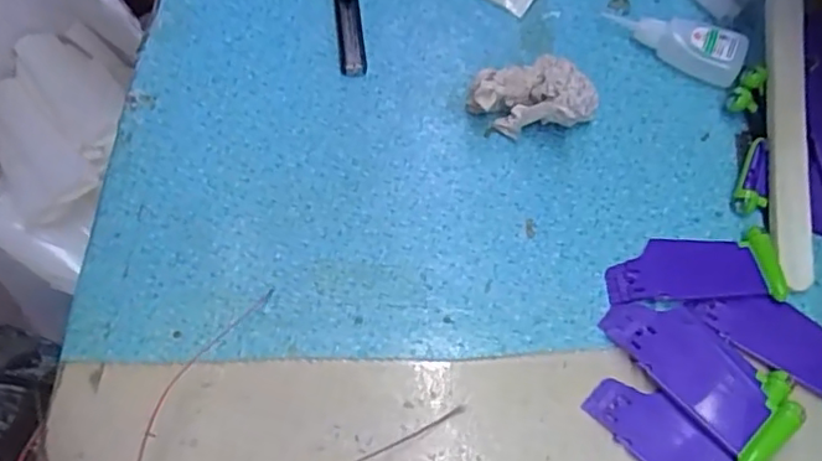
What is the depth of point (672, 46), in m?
0.416
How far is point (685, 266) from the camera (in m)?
0.355
